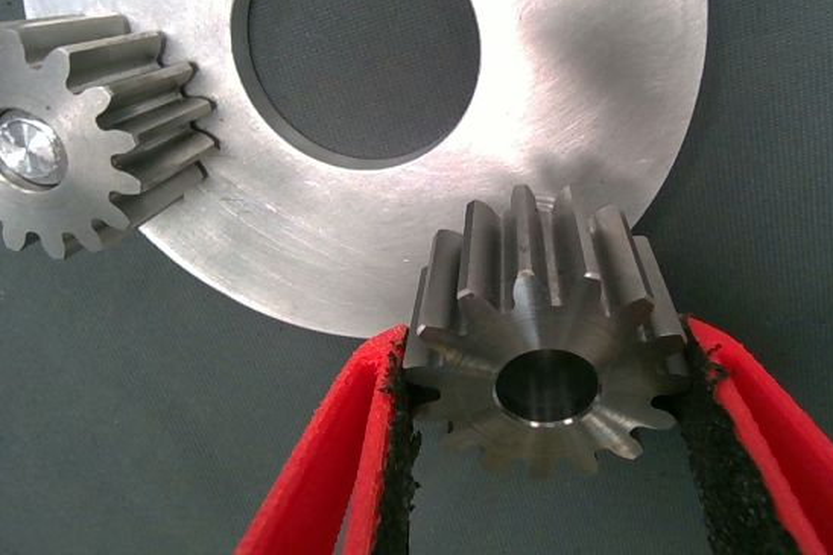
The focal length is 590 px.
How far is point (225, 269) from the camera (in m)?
0.137
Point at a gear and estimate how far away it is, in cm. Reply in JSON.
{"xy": [95, 152], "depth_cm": 9.7}
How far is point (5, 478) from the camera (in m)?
0.177
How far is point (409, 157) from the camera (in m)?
0.126
